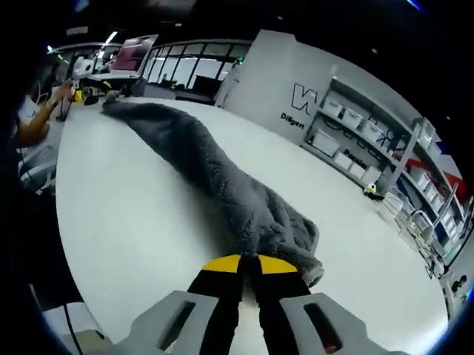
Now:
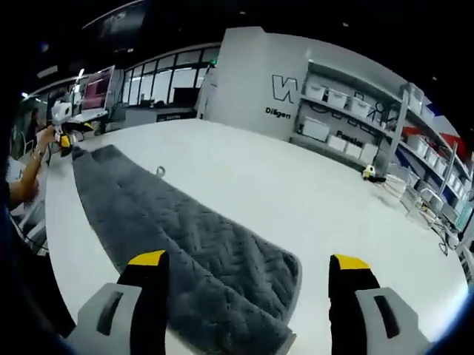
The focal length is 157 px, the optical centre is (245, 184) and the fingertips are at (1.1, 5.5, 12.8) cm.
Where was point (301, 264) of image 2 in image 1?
[317, 229]
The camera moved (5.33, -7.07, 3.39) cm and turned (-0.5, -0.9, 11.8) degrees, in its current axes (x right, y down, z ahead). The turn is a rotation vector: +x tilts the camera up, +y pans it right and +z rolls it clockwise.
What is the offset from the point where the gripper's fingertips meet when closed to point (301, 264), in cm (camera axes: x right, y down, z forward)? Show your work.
In image 1: (317, 229)
Lens distortion: too large to triangulate
Depth by eye ≈ 19.7 cm
Right of the camera ≈ 8.1 cm
Down from the camera ≈ 11.7 cm
Offset = (right, down, depth) - fingertips = (8.1, 11.7, 19.7) - (1.1, 5.5, 12.8) = (7.0, 6.2, 6.9) cm
Between the fingers? no
